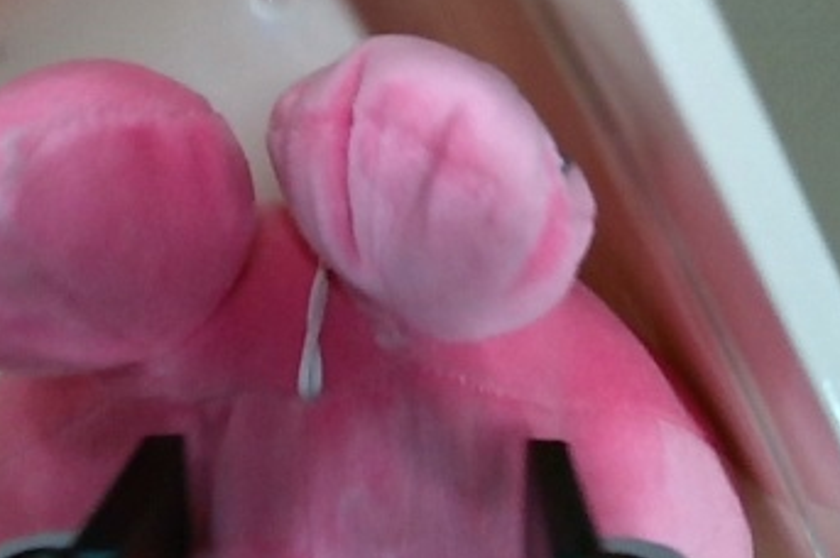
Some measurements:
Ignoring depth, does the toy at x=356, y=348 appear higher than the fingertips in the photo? yes
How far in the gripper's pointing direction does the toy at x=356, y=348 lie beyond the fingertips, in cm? 0.5
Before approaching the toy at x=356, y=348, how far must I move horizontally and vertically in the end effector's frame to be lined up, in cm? left 0.1, up 2.4
